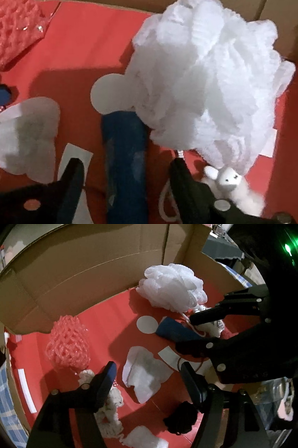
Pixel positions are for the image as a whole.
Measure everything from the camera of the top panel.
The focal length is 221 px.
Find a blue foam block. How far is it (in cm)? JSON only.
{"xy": [125, 175], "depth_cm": 11.8}
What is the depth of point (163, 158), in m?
0.13
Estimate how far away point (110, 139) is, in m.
0.13
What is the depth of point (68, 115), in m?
0.15
